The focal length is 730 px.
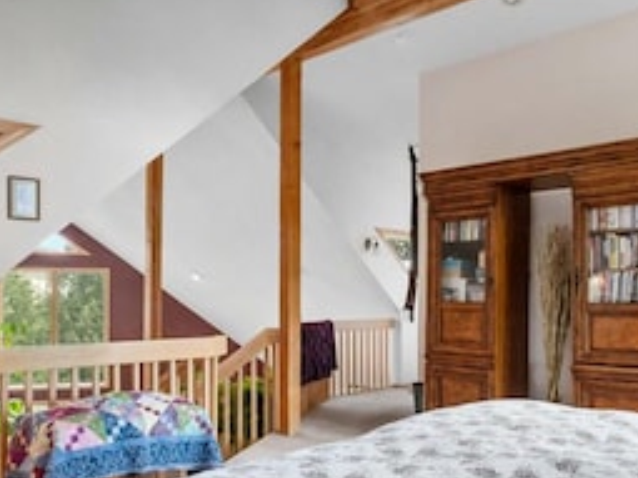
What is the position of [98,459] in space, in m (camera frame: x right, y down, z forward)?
(-1.00, 1.01, 3.23)

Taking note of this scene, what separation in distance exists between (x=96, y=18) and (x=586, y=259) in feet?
9.55

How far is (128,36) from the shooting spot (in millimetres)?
4157

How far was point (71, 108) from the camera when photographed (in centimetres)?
398

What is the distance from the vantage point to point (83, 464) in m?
3.18

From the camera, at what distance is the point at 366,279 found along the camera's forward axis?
7434 mm

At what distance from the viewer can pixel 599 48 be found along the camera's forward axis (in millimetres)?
4476

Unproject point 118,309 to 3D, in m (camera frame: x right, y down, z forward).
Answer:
(-2.55, 0.93, 9.32)

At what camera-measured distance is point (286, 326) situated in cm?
488

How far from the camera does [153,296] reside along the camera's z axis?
537 cm

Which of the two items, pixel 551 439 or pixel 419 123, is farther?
pixel 419 123

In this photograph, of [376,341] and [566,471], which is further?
[376,341]

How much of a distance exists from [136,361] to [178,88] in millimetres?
1600

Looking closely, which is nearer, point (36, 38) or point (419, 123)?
point (36, 38)

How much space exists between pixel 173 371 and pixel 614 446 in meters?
2.98

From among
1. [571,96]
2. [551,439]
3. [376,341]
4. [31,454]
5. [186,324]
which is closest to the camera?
[551,439]

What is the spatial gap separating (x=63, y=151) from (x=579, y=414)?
116 inches

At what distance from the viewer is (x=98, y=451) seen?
3.24m

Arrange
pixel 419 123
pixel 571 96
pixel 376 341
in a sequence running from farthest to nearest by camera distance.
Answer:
pixel 376 341 > pixel 419 123 > pixel 571 96

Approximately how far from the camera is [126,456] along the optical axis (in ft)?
10.9

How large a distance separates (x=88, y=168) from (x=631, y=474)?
3304mm

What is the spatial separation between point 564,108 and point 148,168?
2.87 m

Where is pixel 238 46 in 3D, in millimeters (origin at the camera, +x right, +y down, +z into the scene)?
(-476, -1124, 4550)
